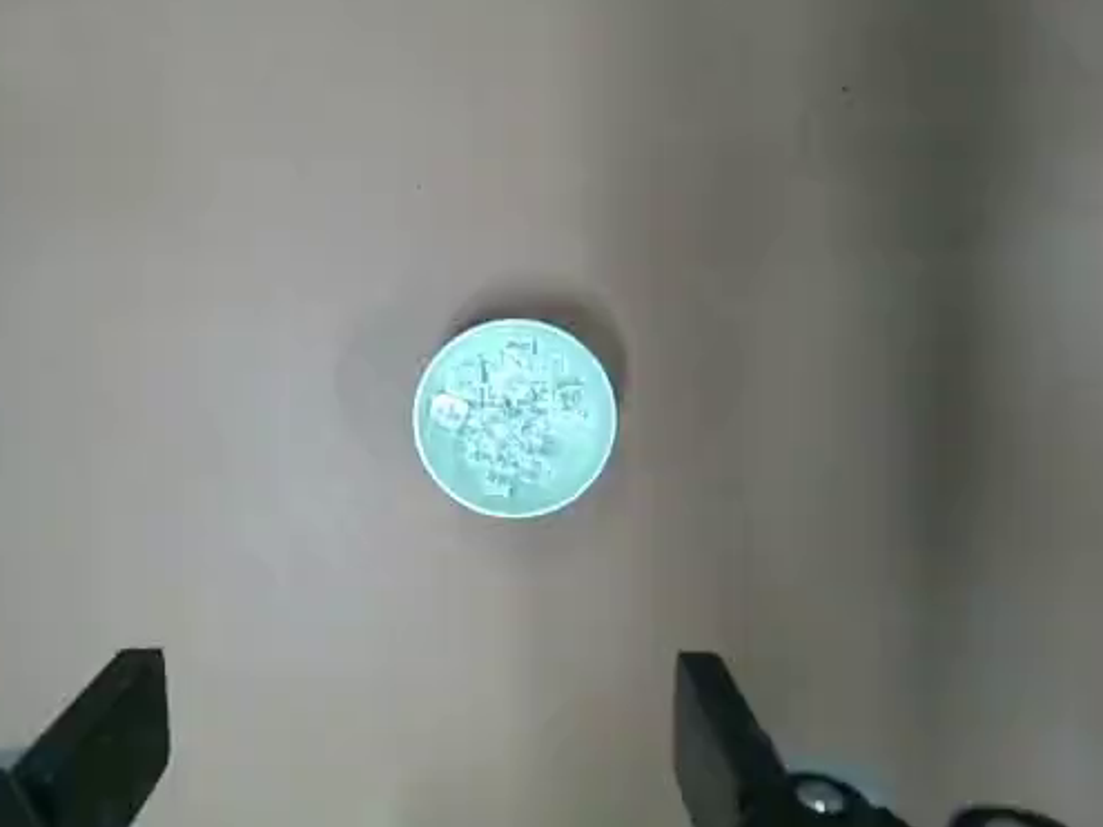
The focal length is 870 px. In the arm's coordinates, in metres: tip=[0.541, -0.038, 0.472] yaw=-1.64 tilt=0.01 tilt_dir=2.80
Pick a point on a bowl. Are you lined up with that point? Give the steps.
Bowl: pixel (584, 471)
Going straight down, the gripper lands at: (473, 366)
Error right in the image: about 0.077 m
Error up in the image: about -0.071 m
Image right, in the arm's axes = (cos(yaw), sin(yaw)) = (cos(-1.64), sin(-1.64)) = (-0.069, -0.998)
Image up, in the arm's axes = (-sin(yaw), cos(yaw)) = (0.998, -0.069)
Move = error right * image right + error up * image up = 0.077 * (-0.069, -0.998) + (-0.071) * (0.998, -0.069) = (-0.076, -0.072) m
Target = tip + move = (0.541, -0.038) + (-0.076, -0.072) = (0.465, -0.110) m
Length of the move = sqrt((-0.076)^2 + (-0.072)^2) = 0.105 m
Lined up (within 0.02 m)? 0.105 >= 0.02, so no
